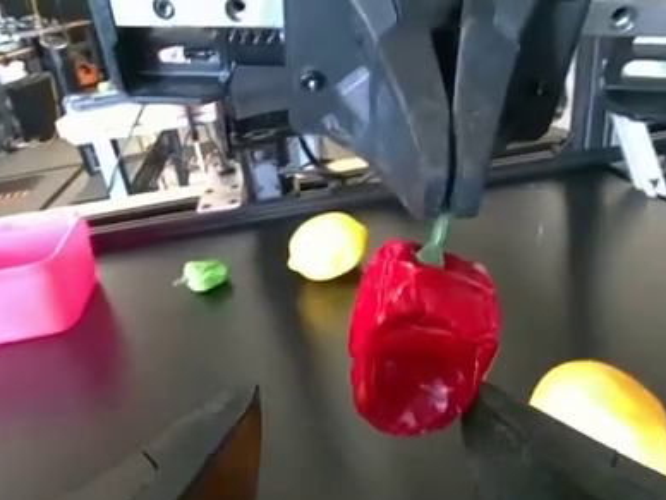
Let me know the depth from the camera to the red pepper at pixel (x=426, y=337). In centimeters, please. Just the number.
9.5

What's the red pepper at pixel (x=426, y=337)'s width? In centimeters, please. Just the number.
2.6

